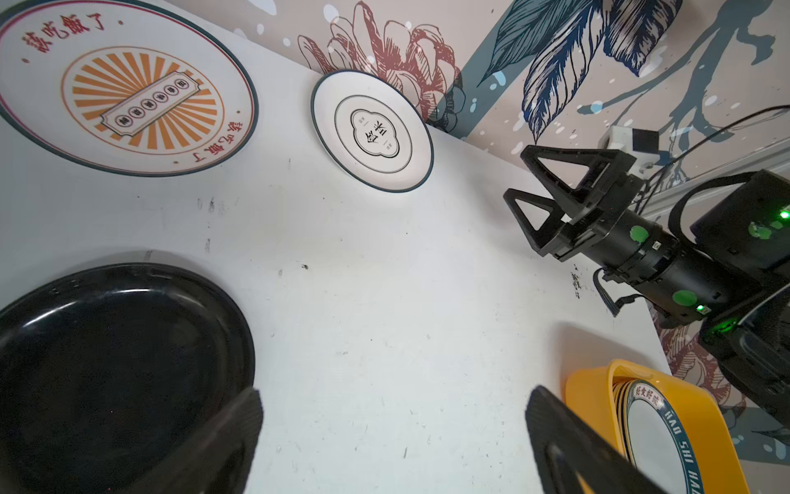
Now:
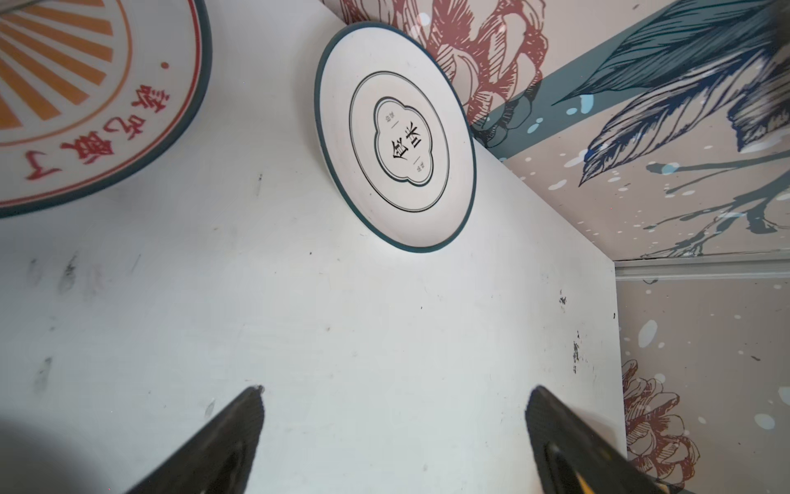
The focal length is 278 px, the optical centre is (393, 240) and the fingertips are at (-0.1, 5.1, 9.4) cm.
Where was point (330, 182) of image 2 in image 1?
[331, 160]
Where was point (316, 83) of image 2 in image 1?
[312, 110]
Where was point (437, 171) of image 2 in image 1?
[403, 147]
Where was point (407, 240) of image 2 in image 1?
[390, 186]
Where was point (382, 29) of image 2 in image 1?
[346, 72]
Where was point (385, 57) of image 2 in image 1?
[351, 87]
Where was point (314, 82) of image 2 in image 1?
[310, 109]
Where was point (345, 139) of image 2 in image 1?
[335, 137]
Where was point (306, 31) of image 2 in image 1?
[302, 85]
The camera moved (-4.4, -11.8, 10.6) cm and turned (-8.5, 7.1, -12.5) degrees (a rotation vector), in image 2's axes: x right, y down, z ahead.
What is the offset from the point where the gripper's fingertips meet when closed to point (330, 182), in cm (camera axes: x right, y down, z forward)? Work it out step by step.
In image 1: (331, 160)
Lens distortion: small
Without the rotation = (331, 160) rotated by (8.5, -7.1, 12.5) degrees = (315, 93)
Shift in y = 93 - 182 = -89 px
Pixels from centre = 93 - 240 = -147 px
Depth = (focal length · move down - pixels from centre · move ahead) / shift = (278 · (-11.8) - (-147) · 10.6) / (-89) = (-3280.4 - (-1558.2)) / (-89) = -1722.2 / (-89) = 19.4 cm
Right of the camera ≈ -4.4 cm
Down from the camera ≈ -3.8 cm
From the fingertips = (right, down, depth) - fingertips = (-4.4, -3.8, 19.4) - (-0.1, 5.1, 9.4) = (-4.3, -8.9, 10.0) cm
Would the fingertips close on that exact spot? no
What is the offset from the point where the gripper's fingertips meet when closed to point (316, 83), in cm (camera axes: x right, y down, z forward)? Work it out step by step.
In image 1: (312, 110)
Lens distortion: small, but non-square pixels can throw off triangulation
Estimated depth ≈ 18.4 cm
Right of the camera ≈ -5.1 cm
Down from the camera ≈ -9.7 cm
From the fingertips = (right, down, depth) - fingertips = (-5.1, -9.7, 18.4) - (-0.1, 5.1, 9.4) = (-5.0, -14.8, 9.0) cm
Would the fingertips close on that exact spot? no
